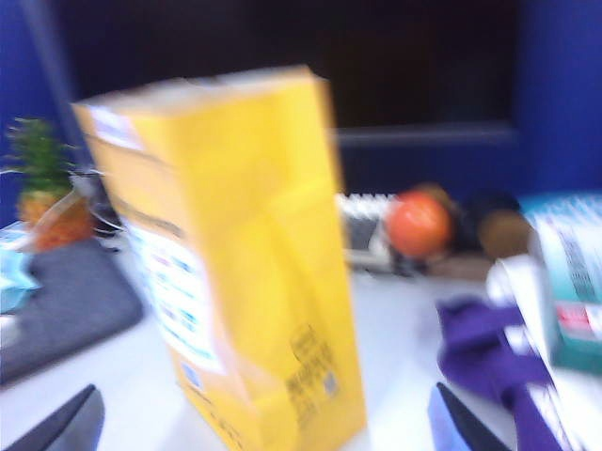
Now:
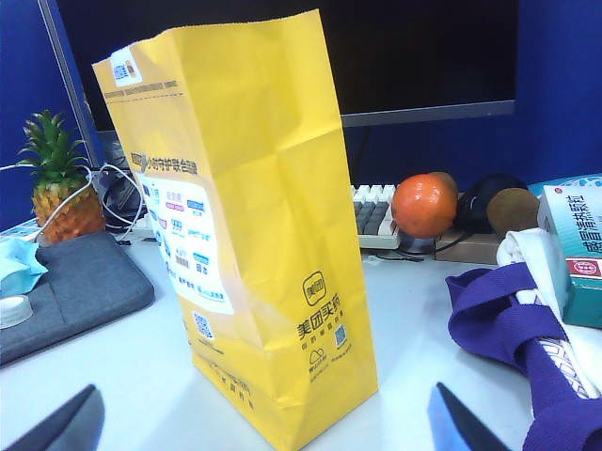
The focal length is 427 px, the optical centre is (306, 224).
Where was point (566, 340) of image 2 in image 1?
[553, 387]
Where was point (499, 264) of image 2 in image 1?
[489, 294]
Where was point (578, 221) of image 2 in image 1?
[567, 258]
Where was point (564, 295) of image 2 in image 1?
[552, 338]
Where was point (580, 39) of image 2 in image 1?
[577, 54]
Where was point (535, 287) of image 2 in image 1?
[523, 322]
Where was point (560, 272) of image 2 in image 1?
[548, 312]
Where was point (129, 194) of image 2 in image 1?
hidden
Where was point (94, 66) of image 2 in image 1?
[74, 107]
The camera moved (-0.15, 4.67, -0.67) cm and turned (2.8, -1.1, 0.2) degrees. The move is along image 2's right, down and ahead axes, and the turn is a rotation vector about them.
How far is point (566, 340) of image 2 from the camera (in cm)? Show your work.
Same point in image 1: (553, 387)
Lens distortion: small
Without the rotation = (553, 387) rotated by (-2.8, 1.1, -0.2) degrees = (570, 413)
Shift in y = 413 - 340 = 73 px
Pixels from centre = 413 - 224 = 189 px
Depth = (focal length × move down - pixels from centre × move ahead) / shift = (427 × 4.67 - 189 × (-0.67)) / 73 = (1994.09 - (-126.63)) / 73 = 2120.72 / 73 = 29.1 cm
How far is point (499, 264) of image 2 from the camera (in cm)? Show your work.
Same point in image 1: (489, 294)
Lens distortion: small
Without the rotation = (489, 294) rotated by (-2.8, 1.1, -0.2) degrees = (501, 316)
Shift in y = 316 - 264 = 52 px
Pixels from centre = 316 - 224 = 92 px
Depth = (focal length × move down - pixels from centre × move ahead) / shift = (427 × 4.67 - 92 × (-0.67)) / 52 = (1994.09 - (-61.64)) / 52 = 2055.73 / 52 = 39.5 cm
